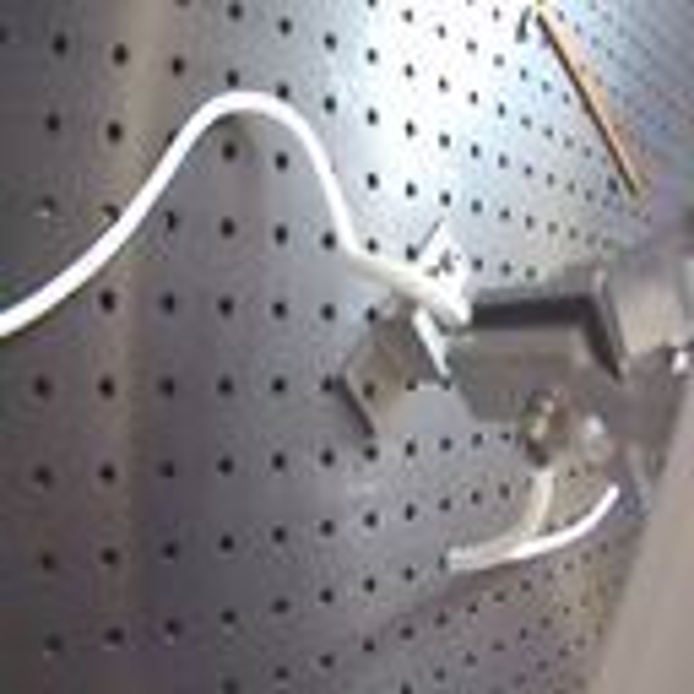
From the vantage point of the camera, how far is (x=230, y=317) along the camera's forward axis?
23.1 cm

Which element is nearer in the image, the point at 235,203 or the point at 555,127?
the point at 235,203

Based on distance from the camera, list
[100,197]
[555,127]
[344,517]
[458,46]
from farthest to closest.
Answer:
[555,127]
[458,46]
[344,517]
[100,197]

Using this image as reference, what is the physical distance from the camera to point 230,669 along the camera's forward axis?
22.8 centimetres

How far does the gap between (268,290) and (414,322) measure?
0.211 feet

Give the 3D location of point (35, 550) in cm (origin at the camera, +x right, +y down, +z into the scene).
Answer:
(-11.7, 5.5, 18.3)

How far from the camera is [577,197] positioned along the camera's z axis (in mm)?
375

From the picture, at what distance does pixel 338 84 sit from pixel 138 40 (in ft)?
0.32

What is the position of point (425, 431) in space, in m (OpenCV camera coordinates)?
(0.038, 0.031, 0.291)

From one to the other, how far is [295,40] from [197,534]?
0.17 metres

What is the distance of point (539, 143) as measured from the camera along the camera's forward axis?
1.150 feet

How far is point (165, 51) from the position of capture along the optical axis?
0.696 ft

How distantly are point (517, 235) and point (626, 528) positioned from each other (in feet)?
0.71

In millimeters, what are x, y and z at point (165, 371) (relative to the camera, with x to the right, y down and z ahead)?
(-73, 6, 214)

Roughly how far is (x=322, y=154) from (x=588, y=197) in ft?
0.80

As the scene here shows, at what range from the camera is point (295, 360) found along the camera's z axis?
0.813 feet

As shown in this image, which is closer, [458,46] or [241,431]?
[241,431]

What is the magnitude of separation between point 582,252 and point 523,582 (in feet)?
0.58

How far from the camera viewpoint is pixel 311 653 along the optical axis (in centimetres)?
25.1

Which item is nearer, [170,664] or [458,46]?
[170,664]

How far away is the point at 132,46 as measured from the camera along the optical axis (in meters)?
0.20

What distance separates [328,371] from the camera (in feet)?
0.84

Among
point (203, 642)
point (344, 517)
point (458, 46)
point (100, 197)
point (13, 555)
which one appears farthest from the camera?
point (458, 46)
